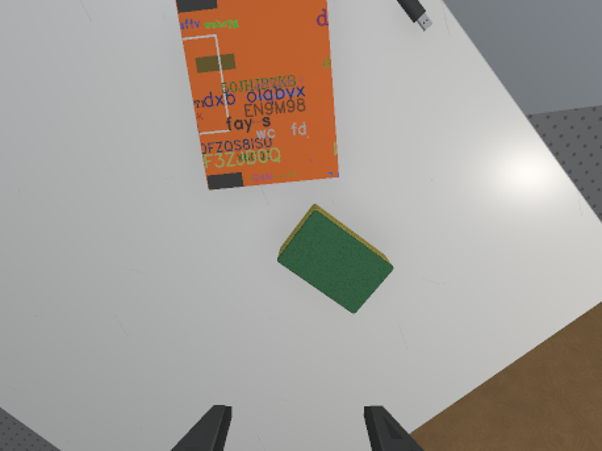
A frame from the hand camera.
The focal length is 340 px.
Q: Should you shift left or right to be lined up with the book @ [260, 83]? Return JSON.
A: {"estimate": "left"}
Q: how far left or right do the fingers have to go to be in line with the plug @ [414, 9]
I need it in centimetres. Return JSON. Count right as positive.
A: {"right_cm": 10.4}
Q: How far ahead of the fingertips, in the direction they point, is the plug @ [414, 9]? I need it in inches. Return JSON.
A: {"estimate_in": 9.7}
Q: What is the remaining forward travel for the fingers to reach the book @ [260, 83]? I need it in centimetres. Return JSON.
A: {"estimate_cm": 24.4}
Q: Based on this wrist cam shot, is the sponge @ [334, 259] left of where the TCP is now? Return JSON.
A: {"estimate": false}
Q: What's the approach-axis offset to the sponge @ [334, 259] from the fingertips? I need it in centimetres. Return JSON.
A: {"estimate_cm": 22.2}
